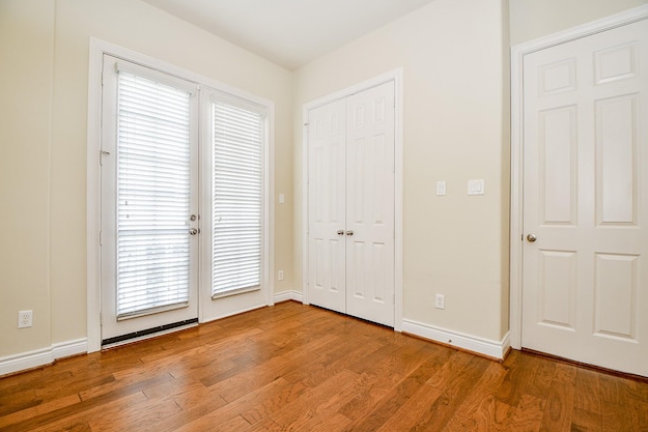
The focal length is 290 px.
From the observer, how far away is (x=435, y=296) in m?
2.56

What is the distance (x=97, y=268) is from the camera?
236 centimetres

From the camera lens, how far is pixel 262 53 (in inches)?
135

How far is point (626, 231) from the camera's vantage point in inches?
78.1

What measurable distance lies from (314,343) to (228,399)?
92 centimetres

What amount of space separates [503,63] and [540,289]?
5.84 ft

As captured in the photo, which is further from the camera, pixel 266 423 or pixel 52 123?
pixel 52 123

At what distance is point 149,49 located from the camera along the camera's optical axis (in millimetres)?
2646

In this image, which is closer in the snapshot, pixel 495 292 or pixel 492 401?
pixel 492 401

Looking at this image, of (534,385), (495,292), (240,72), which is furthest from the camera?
(240,72)

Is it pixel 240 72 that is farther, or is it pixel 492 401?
pixel 240 72

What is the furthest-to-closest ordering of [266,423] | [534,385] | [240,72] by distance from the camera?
[240,72] → [534,385] → [266,423]

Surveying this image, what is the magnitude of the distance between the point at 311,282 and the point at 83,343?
2175 mm

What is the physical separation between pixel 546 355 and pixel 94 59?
4218 millimetres

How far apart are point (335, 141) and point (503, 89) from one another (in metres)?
1.66

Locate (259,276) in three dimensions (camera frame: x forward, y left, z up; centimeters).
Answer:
(349, 76, -71)

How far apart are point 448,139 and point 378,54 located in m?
1.19

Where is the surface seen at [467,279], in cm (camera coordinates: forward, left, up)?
(239, -117, -51)

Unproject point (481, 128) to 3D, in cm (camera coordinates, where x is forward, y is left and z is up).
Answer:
(231, -124, 68)

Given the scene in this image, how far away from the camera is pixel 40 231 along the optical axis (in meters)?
2.12

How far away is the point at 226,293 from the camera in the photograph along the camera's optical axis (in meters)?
3.16

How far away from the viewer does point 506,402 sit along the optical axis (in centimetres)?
170

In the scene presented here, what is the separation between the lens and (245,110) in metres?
3.34
